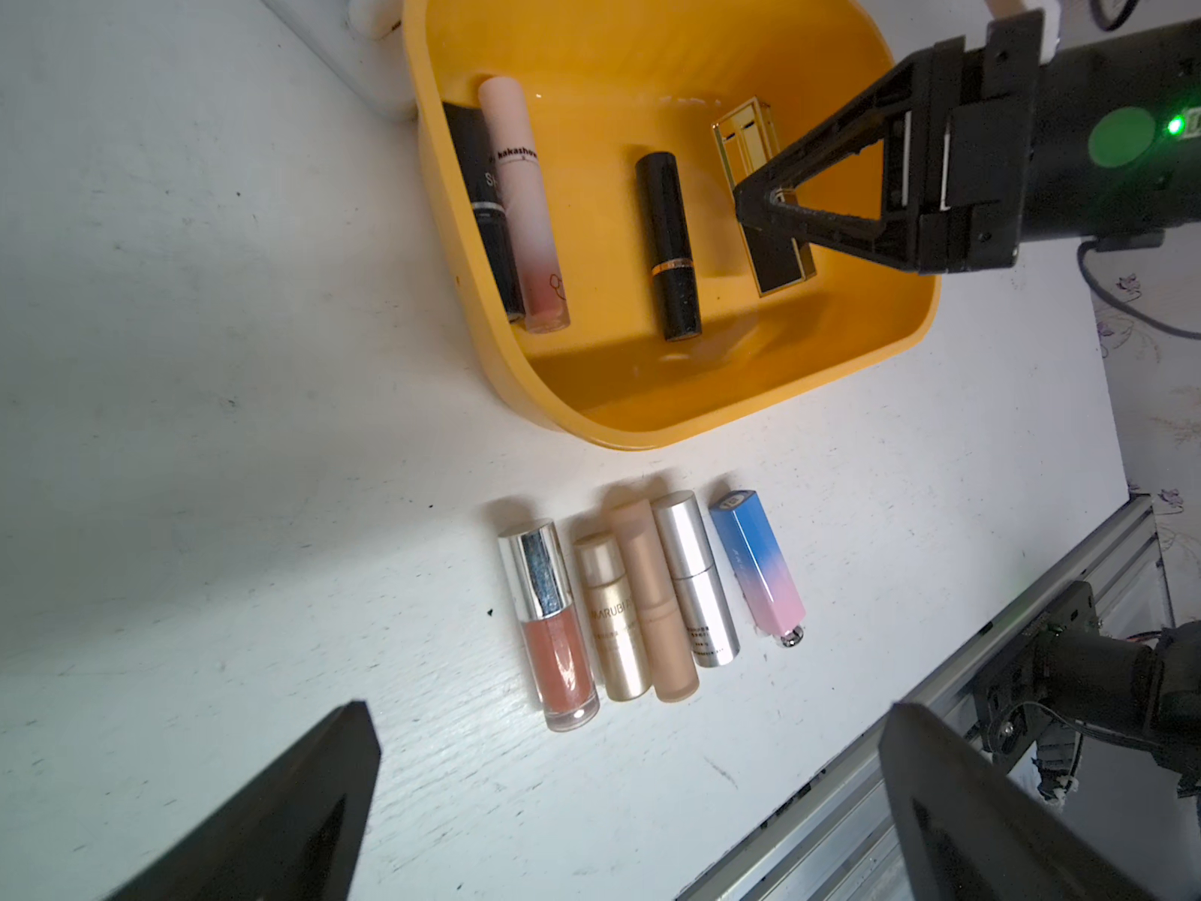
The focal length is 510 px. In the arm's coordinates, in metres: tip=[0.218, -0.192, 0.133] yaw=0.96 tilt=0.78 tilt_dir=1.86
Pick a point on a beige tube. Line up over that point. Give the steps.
Beige tube: at (633, 523)
Where the gripper would land: (484, 613)
Offset right in the picture ~ 0.058 m
Offset up in the picture ~ 0.032 m
Picture right, in the arm's axes = (cos(yaw), sin(yaw)) = (cos(0.96), sin(0.96)) = (0.574, 0.819)
Picture up, in the arm's axes = (-sin(yaw), cos(yaw)) = (-0.819, 0.574)
Move = offset right * picture right + offset up * picture up = 0.058 * (0.574, 0.819) + 0.032 * (-0.819, 0.574) = (0.007, 0.066) m
Target = tip + move = (0.218, -0.192) + (0.007, 0.066) = (0.225, -0.126) m
Distance to move = sqrt(0.007**2 + 0.066**2) = 0.066 m
Lined up before moving (within 0.02 m)? 0.066 >= 0.02, so no
